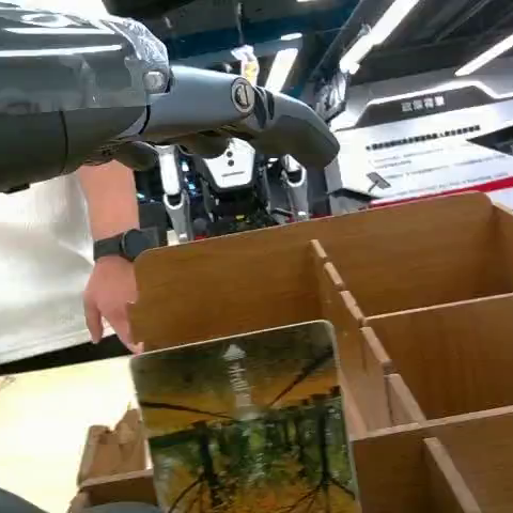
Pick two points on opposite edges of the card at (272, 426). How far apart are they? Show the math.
Physical span ≈ 5.3 cm
Edges: (147, 446), (342, 415)
Span in the image = √((342 − 147)² + (446 − 415)²) = 197 px
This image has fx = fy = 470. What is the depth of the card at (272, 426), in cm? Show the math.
Depth = focal length × physical span ÷ span in the image = 470 × 5.3 ÷ 197 = 12.6 cm
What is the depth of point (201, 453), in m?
0.124
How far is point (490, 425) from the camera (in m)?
0.127
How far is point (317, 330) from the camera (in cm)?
12.2
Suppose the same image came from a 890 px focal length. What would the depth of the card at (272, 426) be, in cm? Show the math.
Depth = focal length × physical span ÷ span in the image = 890 × 5.3 ÷ 197 = 23.9 cm
